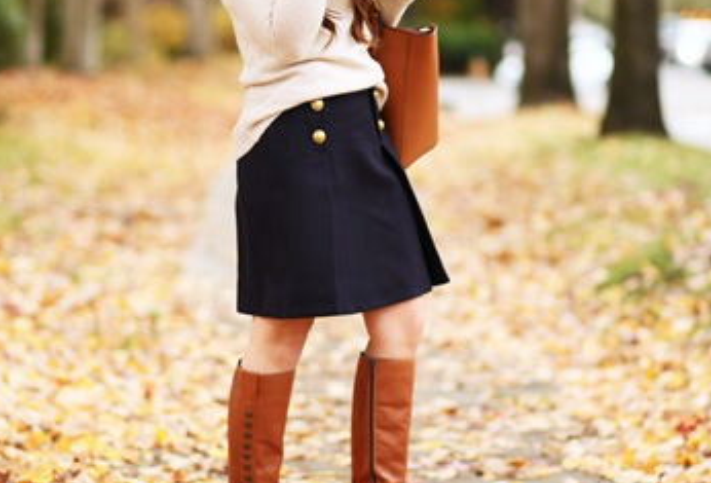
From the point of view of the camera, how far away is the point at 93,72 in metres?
27.7

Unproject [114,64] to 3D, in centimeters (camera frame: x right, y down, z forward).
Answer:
(-556, -407, 3548)

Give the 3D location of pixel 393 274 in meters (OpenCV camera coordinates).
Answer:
(0.10, 0.09, 4.23)

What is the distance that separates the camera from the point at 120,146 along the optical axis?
17605 millimetres

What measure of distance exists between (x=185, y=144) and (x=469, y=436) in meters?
13.3

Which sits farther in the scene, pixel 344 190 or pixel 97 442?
pixel 97 442

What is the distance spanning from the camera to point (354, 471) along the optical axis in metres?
4.42

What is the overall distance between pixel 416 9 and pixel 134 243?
33.3 m

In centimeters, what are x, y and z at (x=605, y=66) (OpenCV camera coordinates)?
(690, -484, 4321)

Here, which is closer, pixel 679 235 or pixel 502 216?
pixel 679 235

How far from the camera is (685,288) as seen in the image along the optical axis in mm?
8327

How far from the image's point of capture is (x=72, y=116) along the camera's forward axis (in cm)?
1974

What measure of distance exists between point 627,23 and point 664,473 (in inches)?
417

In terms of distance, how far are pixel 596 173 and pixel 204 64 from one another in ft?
85.0

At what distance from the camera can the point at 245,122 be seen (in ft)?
13.7

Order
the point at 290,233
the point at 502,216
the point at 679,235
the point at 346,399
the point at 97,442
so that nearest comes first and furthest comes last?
1. the point at 290,233
2. the point at 97,442
3. the point at 346,399
4. the point at 679,235
5. the point at 502,216

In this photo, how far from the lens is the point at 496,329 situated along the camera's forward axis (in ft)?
28.6

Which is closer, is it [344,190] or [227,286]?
[344,190]

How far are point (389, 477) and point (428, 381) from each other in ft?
10.3

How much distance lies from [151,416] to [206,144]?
1316 cm

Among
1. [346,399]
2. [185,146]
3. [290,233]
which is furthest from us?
[185,146]

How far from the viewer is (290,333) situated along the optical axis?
432 cm

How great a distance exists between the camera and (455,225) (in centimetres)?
1267
